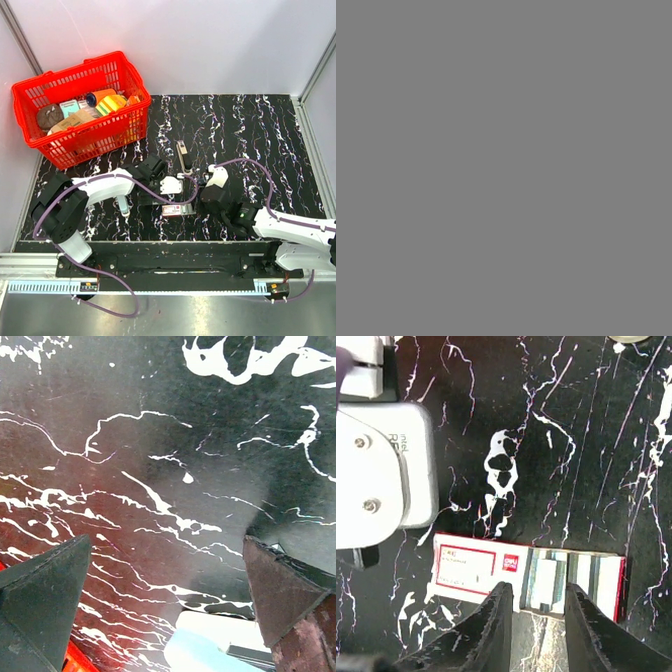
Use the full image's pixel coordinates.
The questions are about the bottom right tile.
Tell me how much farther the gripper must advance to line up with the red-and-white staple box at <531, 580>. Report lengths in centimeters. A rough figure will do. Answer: 5 cm
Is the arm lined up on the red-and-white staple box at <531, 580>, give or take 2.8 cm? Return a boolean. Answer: false
